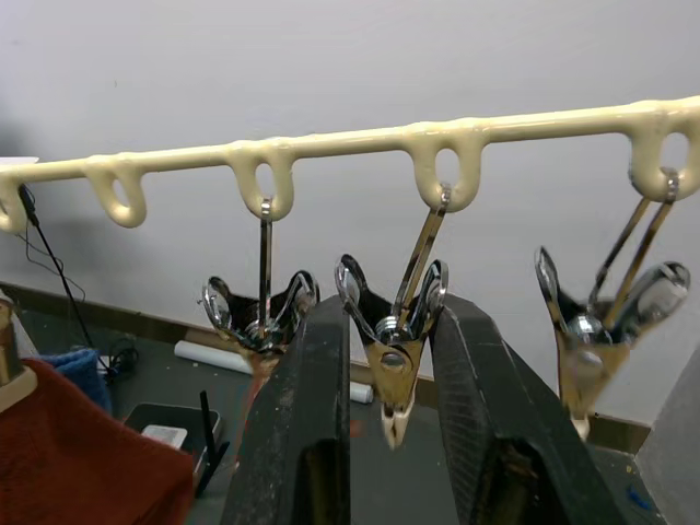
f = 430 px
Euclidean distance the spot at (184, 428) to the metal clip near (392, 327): 96.4cm
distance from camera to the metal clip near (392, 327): 10.1cm
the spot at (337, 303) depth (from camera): 9.3cm
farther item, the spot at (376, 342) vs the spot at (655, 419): the spot at (655, 419)
